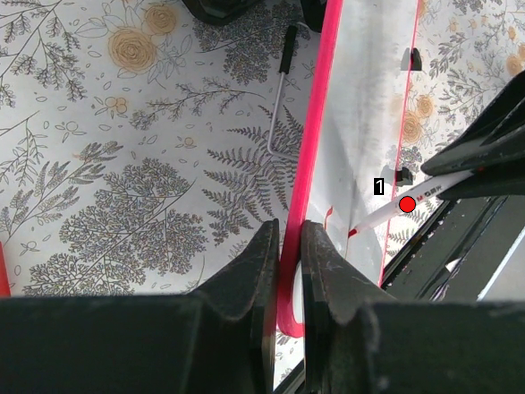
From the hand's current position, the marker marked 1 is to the right.
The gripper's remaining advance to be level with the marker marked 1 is 4.8 cm.
